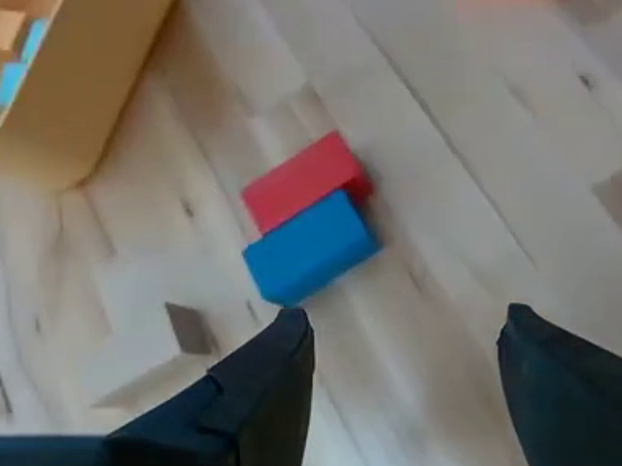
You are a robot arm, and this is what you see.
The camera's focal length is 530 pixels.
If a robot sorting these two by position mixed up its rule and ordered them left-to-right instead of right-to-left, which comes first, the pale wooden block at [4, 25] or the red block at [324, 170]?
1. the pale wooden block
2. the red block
1. the pale wooden block
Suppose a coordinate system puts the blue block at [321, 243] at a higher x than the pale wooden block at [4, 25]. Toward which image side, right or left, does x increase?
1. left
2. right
2. right
